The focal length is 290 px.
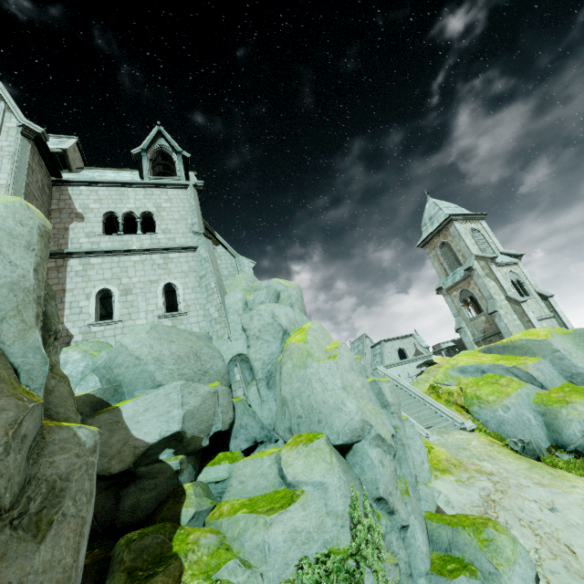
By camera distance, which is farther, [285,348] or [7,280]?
[285,348]

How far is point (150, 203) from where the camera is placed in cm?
1842

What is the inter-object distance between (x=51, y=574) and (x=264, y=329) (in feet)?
35.6

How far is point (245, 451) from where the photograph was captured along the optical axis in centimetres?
1186

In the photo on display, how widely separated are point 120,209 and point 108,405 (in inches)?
491

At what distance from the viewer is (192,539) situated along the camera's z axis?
7.27 metres

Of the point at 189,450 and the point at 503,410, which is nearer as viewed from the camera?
the point at 189,450

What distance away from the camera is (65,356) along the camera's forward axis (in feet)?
40.7

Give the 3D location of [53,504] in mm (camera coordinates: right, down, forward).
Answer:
(-2967, 2638, 3631)

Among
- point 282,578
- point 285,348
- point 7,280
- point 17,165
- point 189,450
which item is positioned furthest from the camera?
point 17,165

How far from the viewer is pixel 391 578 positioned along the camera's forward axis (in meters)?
7.27

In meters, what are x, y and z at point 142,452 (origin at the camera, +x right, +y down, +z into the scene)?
(-4.53, 4.86, 8.86)

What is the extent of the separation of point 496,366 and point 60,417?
2308cm

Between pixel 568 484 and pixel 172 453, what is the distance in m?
15.0

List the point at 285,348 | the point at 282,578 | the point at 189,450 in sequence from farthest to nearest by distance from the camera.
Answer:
the point at 285,348, the point at 189,450, the point at 282,578

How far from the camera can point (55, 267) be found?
1494 cm

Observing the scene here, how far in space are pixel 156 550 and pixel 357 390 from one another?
7.09m

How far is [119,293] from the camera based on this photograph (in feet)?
50.0

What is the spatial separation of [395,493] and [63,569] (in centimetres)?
874

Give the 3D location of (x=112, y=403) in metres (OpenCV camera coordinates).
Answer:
(-6.14, 3.83, 9.99)

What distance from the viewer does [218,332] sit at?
50.1 feet

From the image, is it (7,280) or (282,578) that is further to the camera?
(282,578)

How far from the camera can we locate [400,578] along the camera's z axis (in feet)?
24.6
